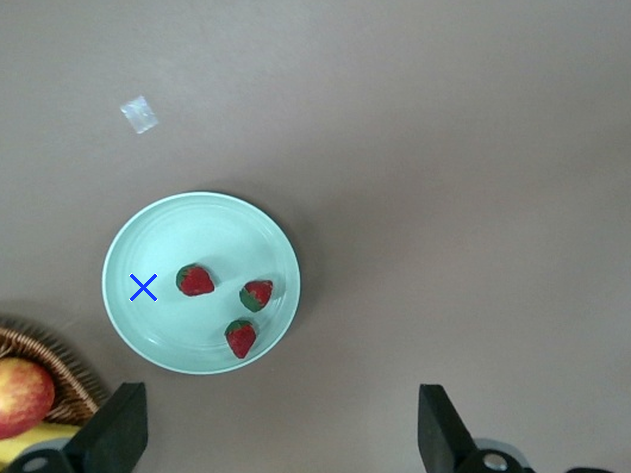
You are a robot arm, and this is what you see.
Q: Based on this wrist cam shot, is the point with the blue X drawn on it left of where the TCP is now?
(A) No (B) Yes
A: (B)
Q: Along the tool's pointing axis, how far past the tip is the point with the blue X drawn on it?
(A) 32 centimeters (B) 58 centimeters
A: (A)
